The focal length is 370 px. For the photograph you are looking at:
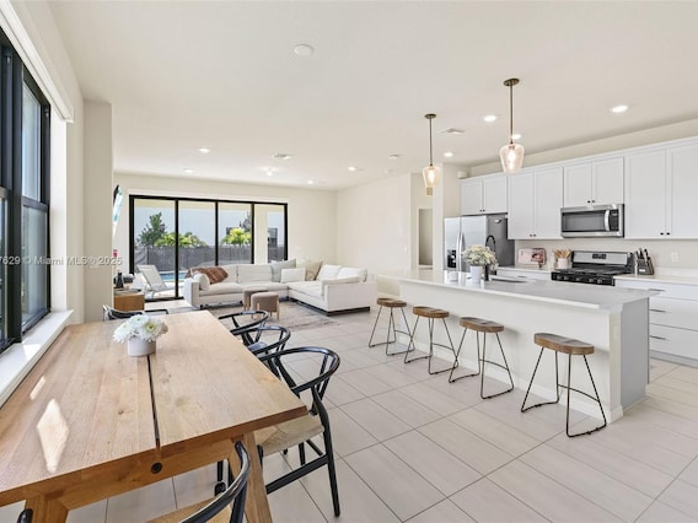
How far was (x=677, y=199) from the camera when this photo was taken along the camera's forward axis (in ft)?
13.3

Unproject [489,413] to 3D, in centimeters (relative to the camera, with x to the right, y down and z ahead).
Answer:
(108, 116, 285)

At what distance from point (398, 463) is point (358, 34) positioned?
275 cm

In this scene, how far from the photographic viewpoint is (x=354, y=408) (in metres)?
2.98

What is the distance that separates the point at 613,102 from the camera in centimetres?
360

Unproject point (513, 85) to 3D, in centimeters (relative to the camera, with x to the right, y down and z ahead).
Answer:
(142, -152, 320)

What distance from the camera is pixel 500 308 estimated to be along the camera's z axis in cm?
353

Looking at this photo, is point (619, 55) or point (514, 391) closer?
point (619, 55)

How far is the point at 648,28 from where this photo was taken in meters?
2.38

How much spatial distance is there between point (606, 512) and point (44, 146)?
13.5ft

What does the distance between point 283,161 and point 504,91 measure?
154 inches

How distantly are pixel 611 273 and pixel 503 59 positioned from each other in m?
3.16

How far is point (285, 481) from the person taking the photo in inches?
65.6

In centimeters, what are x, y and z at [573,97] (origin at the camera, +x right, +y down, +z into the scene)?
(212, -155, 349)

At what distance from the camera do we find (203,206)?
8.68 m

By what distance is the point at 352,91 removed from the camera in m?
3.40

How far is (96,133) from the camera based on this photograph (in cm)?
371

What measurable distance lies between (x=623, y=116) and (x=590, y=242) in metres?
1.75

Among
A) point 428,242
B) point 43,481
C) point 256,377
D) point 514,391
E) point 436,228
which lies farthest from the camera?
point 428,242

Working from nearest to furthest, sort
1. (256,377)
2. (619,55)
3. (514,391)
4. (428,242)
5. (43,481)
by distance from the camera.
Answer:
(43,481), (256,377), (619,55), (514,391), (428,242)

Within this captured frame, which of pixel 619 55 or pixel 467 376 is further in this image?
pixel 467 376

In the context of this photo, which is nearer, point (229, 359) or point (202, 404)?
point (202, 404)

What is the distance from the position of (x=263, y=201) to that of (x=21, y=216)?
7.30m
